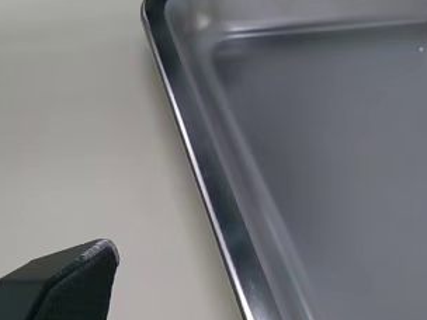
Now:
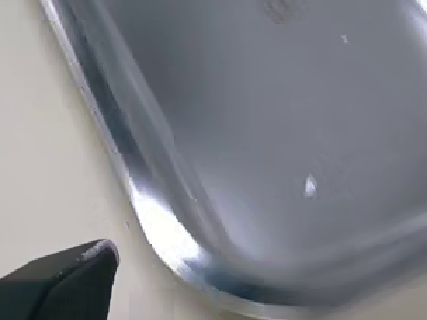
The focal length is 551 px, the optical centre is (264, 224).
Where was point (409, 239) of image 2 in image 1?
out of view
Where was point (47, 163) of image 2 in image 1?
out of view
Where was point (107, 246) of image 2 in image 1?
on the gripper
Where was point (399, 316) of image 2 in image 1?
out of view
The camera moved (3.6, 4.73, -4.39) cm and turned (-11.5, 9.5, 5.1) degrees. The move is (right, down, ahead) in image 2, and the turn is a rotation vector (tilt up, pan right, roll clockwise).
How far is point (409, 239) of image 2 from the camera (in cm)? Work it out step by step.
Match in image 1: out of view, so can't triangulate
Depth by eye ≈ 19.3 cm
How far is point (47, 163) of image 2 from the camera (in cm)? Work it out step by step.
Match in image 1: out of view, so can't triangulate
Depth by eye ≈ 19.7 cm
